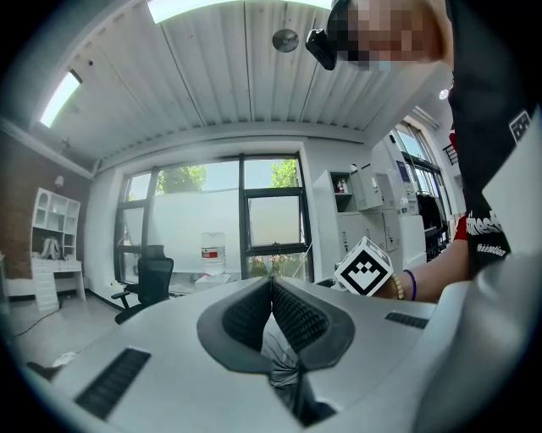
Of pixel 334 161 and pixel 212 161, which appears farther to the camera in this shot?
pixel 212 161

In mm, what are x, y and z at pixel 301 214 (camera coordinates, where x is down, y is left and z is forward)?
(-3, -484, 2061)

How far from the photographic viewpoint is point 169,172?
202.9 centimetres

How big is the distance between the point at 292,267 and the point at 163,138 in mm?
3119

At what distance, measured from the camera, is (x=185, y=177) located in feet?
6.66

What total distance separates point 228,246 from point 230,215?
0.49m

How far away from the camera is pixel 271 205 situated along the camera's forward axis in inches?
80.94

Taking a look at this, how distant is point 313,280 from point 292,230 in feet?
2.79

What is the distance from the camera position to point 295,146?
2010 millimetres

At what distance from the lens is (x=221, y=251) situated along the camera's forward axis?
1273mm

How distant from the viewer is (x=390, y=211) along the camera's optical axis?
4.076 ft

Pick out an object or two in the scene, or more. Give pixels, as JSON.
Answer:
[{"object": "clothing", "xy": [279, 360]}]

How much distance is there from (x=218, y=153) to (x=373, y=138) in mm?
2827

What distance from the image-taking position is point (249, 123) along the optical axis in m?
1.78

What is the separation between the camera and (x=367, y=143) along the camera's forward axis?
192.9 centimetres

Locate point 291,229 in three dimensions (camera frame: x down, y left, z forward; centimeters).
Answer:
(24.6, -32.8, 204.8)

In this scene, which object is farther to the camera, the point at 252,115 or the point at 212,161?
the point at 212,161

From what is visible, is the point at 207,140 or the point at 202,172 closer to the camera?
the point at 207,140
